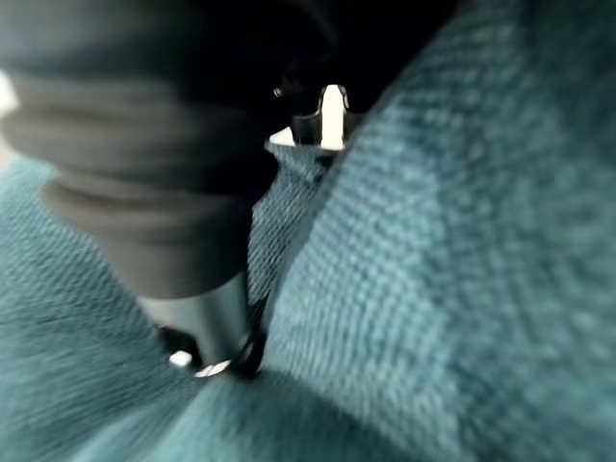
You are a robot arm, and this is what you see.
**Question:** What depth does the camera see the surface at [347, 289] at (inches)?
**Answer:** 2.8 inches

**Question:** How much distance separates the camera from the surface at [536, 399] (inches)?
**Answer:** 1.7 inches

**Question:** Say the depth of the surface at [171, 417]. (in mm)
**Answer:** 93 millimeters

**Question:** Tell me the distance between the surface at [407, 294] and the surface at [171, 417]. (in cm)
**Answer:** 8.0 centimeters

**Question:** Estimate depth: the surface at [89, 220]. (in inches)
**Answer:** 2.5 inches

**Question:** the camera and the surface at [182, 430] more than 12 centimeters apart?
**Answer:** no

